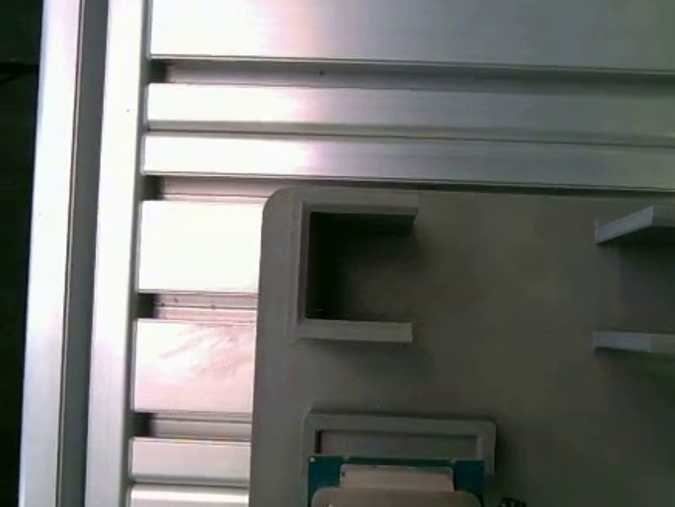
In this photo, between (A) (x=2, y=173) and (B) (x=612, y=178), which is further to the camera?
(A) (x=2, y=173)

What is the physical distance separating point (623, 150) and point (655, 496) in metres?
0.114

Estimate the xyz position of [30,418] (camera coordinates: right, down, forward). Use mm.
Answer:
(-104, 56, 205)

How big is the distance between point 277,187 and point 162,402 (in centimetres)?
8.2

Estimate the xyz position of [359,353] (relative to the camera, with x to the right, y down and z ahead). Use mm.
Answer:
(7, 32, 196)

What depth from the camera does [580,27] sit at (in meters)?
0.208

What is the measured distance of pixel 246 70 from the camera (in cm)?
21.6

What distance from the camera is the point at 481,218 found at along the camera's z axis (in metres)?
0.198

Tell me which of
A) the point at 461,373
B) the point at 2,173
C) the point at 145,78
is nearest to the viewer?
the point at 461,373

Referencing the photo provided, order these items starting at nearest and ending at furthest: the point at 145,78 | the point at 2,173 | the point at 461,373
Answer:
the point at 461,373 < the point at 145,78 < the point at 2,173

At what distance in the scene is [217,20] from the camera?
0.708ft

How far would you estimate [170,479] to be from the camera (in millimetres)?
202

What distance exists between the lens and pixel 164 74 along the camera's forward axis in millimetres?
219

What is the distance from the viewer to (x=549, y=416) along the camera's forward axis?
0.623 ft

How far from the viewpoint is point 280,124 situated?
0.696 ft

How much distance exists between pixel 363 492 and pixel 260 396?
5.8cm

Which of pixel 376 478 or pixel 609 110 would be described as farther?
pixel 609 110

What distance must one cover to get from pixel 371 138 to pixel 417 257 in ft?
0.144

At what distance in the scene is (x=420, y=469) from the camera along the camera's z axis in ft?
0.515

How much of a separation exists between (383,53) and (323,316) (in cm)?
9.2

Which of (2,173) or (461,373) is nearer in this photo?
(461,373)

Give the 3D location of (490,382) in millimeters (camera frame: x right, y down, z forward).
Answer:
(49, 41, 192)

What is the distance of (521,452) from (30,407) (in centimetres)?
16.4
